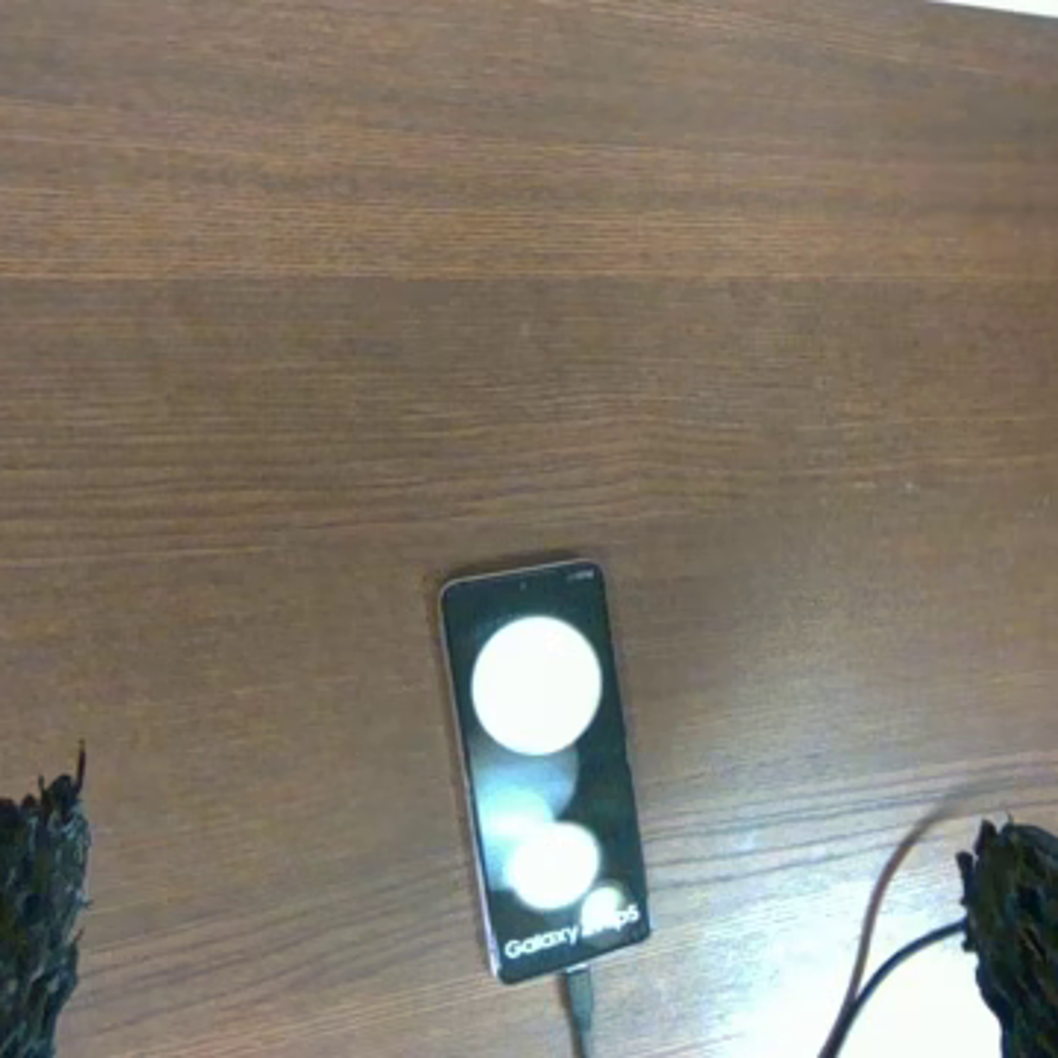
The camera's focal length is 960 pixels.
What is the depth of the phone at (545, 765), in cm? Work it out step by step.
Physical size: about 16.4 cm
Edge pixels: (517, 571), (575, 963)
Size in the image = sqrt((575 - 517)^2 + (963 - 571)^2) = 396 px
Depth = focal length * physical size / size in the image = 960 * 16.4 / 396 = 39.8 cm
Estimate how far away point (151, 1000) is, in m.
0.343
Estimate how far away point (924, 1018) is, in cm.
45.6
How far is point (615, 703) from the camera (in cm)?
40.4
